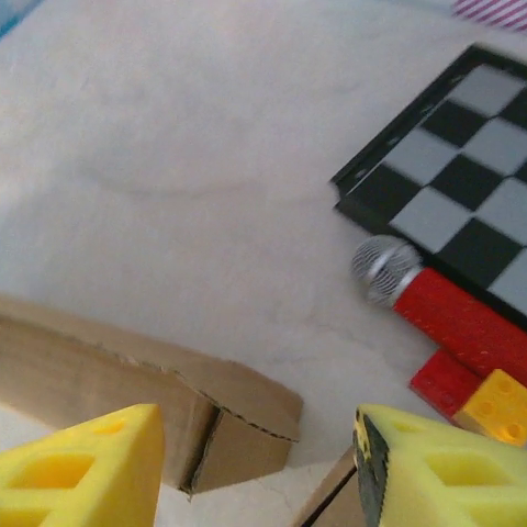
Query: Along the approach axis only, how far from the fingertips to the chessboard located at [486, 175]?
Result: 9.4 inches along the approach axis.
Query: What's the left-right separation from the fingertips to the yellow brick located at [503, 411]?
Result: Maybe 5.3 inches to the right.
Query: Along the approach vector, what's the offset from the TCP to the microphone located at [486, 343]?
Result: It's 5.9 inches.
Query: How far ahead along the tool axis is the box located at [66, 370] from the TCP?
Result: About 2.9 inches, forward only.
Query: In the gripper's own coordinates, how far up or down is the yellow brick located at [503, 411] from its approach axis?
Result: Move 3.9 inches down.
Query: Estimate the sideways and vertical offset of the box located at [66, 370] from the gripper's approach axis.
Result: The alignment correction needed for the box located at [66, 370] in the gripper frame is 3.1 inches to the left and 1.8 inches down.
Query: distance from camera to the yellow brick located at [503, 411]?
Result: The depth is 9.0 inches.
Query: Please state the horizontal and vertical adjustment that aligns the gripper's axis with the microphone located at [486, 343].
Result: The gripper should go 5.7 inches to the right and 3.4 inches down.
